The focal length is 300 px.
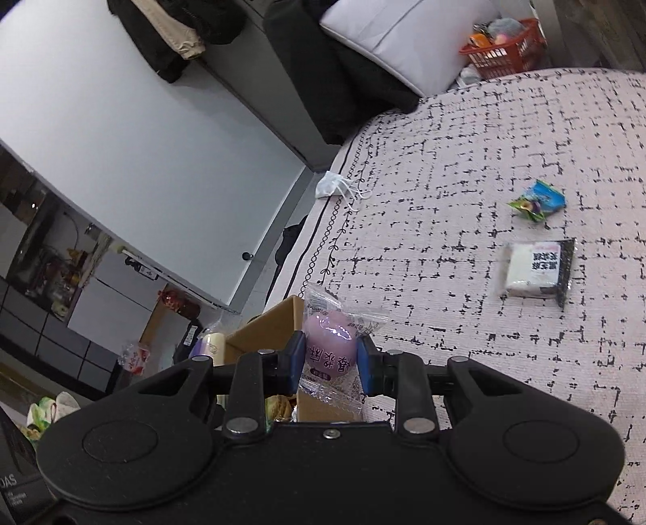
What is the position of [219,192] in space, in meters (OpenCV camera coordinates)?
(-0.525, -0.348, 1.324)

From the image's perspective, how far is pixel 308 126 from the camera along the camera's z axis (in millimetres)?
1363

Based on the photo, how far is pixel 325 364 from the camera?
13.2 centimetres

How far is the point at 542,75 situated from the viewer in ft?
1.055

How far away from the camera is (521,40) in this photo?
32.4 cm

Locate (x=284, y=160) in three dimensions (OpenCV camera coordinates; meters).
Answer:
(-0.258, -0.572, 1.559)

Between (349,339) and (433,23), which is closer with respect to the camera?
(349,339)

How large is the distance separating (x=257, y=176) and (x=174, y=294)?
839 mm

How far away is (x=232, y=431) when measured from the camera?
0.176 ft

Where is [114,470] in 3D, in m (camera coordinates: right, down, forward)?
(-0.039, 0.036, 0.034)

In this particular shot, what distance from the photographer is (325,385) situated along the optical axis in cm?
13.6

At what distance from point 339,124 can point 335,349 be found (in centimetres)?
55.4

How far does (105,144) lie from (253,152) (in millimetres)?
749

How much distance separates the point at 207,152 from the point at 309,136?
51.0cm

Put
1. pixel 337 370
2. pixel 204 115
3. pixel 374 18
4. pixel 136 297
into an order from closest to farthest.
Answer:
pixel 337 370
pixel 374 18
pixel 204 115
pixel 136 297

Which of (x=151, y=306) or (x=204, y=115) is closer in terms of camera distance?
(x=204, y=115)

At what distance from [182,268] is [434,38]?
4.115 feet

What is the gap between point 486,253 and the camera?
0.954ft

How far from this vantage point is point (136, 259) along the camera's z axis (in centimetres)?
129.8

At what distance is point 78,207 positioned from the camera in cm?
88.6

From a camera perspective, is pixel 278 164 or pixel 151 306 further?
pixel 151 306

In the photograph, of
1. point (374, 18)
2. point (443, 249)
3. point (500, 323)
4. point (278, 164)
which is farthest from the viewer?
point (278, 164)

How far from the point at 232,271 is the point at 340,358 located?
1.354 m
